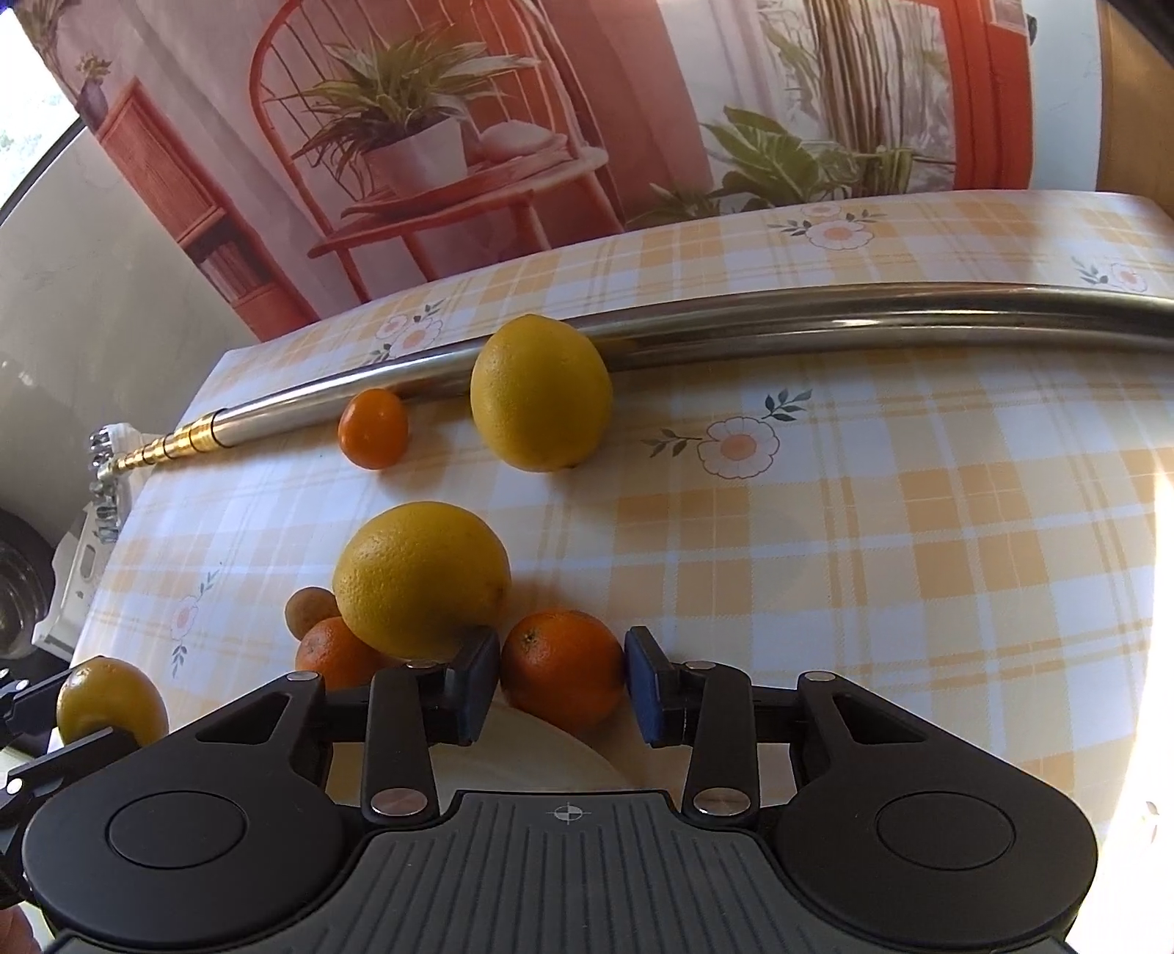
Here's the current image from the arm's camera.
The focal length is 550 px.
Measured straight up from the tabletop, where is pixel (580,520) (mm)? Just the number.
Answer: 0
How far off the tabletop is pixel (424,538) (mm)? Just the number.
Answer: 48
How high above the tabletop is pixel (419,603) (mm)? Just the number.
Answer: 41
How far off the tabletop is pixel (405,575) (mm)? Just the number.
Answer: 47
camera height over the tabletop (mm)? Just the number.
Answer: 163
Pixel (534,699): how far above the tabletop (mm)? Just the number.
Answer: 42
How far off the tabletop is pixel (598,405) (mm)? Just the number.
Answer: 28
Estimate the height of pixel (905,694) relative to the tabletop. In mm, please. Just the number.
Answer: 0
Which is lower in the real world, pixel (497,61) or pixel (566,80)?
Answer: pixel (566,80)
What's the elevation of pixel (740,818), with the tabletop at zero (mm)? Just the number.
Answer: 94
